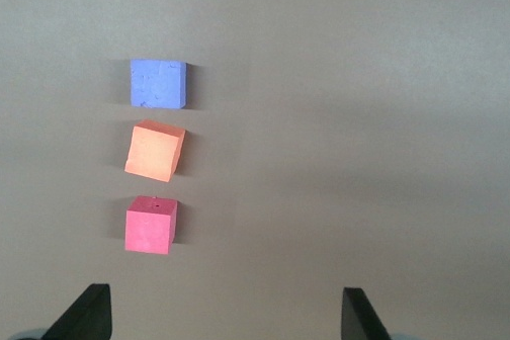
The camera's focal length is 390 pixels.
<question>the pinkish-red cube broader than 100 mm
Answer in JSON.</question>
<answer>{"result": false}</answer>
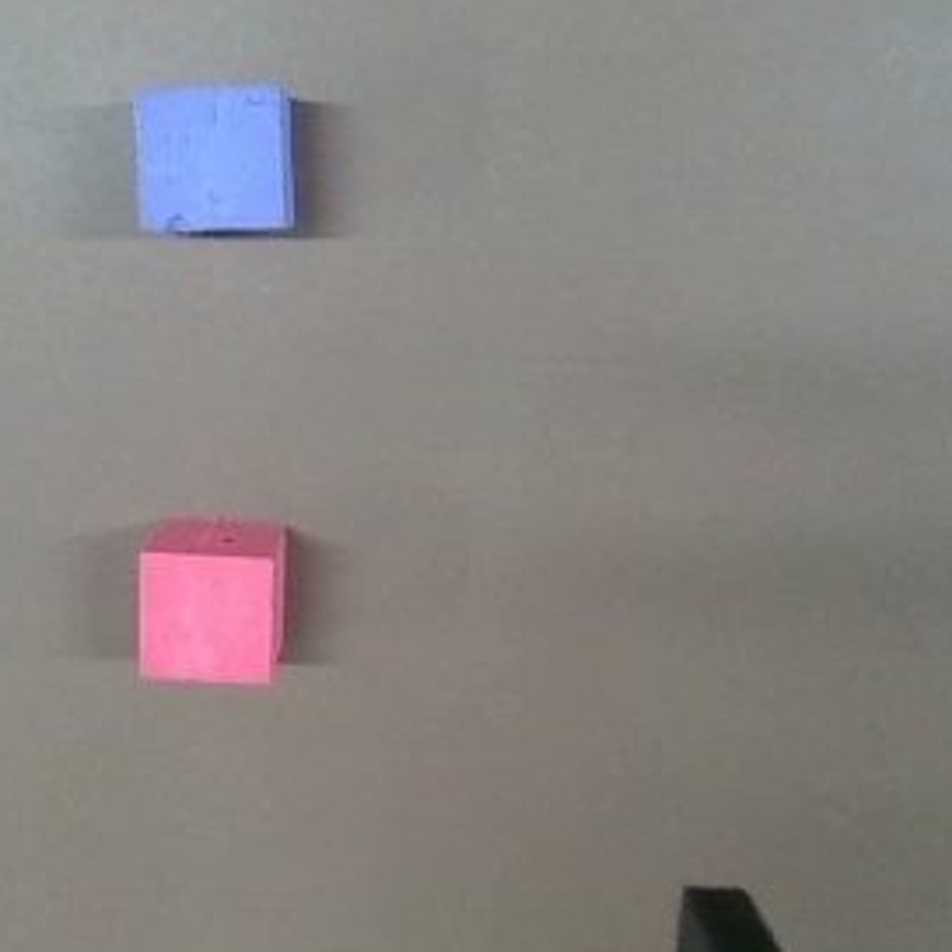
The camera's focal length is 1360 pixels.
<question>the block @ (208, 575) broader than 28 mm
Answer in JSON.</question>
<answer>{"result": true}</answer>
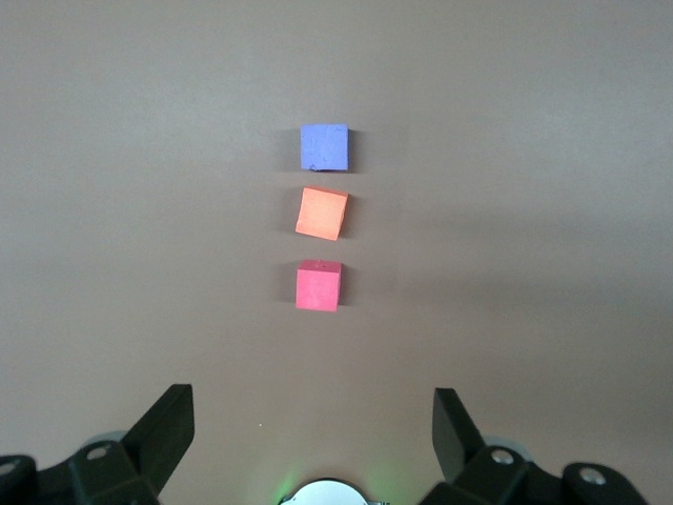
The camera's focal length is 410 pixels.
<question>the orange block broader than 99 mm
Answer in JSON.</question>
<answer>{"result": false}</answer>
